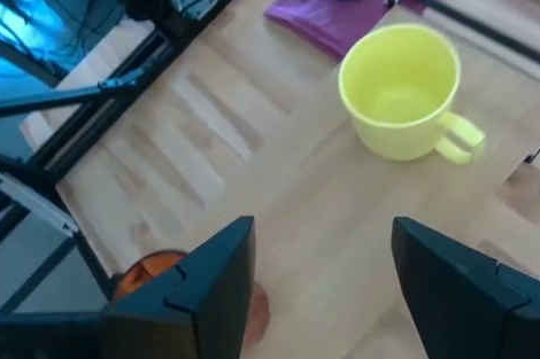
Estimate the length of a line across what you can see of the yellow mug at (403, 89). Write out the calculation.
True size ≈ 10.8 cm
Opposite edges: (383, 27), (425, 153)
Apparent size = √((425 - 383)² + (153 - 27)²) = 133 px
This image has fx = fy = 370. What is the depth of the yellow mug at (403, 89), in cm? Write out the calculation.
Distance from the camera = focal length × true size / apparent size = 370 × 10.8 / 133 = 30.0 cm
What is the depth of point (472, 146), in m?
0.258
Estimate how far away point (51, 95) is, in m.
0.587
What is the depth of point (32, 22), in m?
1.799
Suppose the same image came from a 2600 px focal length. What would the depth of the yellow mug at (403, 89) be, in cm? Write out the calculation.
Distance from the camera = focal length × true size / apparent size = 2600 × 10.8 / 133 = 211.1 cm
